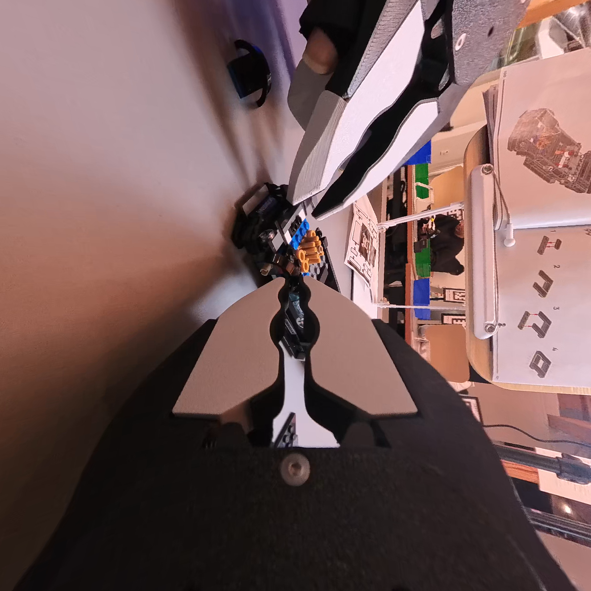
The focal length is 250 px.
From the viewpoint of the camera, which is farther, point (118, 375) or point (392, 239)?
point (392, 239)

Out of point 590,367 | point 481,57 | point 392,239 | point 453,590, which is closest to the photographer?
point 453,590

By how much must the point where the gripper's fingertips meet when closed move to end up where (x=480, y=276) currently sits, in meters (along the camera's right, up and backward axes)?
(0.224, 0.015, -0.156)

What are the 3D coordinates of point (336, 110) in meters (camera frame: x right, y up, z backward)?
(0.019, 0.083, -0.111)

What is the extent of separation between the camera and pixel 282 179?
0.615ft

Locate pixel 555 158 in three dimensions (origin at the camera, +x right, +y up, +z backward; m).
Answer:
(0.291, 0.154, -0.278)

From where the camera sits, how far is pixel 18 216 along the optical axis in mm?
67

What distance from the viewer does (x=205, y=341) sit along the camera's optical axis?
86 mm

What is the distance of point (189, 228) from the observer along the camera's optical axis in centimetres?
11.4

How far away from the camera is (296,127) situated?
0.208 metres

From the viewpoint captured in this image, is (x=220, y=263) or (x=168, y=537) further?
(x=220, y=263)

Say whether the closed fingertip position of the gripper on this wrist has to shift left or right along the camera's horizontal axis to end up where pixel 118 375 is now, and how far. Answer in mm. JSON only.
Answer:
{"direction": "left", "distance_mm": 62}

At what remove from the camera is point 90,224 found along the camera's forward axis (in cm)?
8.1

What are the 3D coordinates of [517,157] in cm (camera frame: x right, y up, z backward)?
(25.8, 16.0, -28.8)

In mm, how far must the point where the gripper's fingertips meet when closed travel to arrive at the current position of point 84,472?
112

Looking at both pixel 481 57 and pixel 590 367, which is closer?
pixel 481 57

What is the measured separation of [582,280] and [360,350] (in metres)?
0.363

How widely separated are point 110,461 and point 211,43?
0.181m

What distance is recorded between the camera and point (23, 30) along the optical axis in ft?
0.223

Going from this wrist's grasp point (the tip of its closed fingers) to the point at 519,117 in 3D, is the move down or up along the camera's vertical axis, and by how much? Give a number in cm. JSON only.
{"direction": "up", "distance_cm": 19.6}

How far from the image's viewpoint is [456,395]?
6.8cm

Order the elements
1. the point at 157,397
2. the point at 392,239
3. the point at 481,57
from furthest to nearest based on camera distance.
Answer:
1. the point at 392,239
2. the point at 481,57
3. the point at 157,397

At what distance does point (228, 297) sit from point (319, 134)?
3.70 inches

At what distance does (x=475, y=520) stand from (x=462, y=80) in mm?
190

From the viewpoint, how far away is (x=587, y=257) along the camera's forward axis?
279 mm

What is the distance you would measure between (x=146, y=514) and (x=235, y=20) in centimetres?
22.1

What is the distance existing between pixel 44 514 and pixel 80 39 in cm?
14.4
